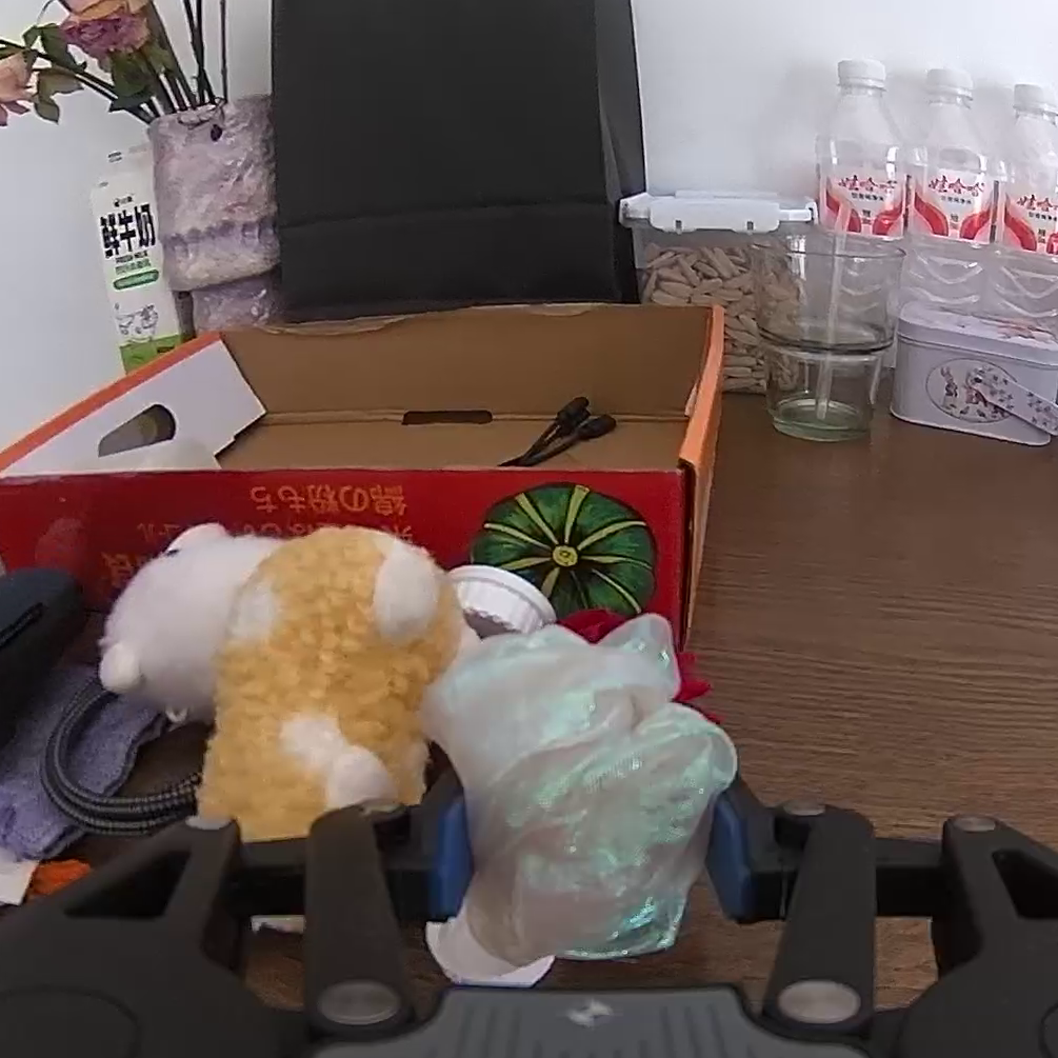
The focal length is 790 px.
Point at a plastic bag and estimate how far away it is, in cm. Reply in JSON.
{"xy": [592, 780], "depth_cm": 11.2}
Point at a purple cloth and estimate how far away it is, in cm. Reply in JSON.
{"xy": [7, 803], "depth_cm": 18.6}
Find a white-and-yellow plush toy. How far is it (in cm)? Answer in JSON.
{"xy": [312, 646], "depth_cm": 17.3}
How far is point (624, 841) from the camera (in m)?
0.110
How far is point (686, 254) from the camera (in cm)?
44.9
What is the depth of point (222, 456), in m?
0.451
